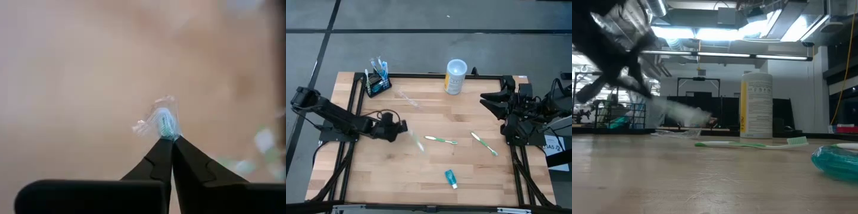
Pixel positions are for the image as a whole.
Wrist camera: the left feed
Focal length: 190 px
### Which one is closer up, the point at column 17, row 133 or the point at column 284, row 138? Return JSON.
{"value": "point at column 17, row 133"}

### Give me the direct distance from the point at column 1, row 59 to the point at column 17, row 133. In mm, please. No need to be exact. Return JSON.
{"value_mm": 50}

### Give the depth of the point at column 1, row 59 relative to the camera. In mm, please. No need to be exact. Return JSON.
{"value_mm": 129}

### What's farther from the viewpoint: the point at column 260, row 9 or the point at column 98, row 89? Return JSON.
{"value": "point at column 260, row 9"}

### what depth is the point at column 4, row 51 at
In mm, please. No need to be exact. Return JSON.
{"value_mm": 130}

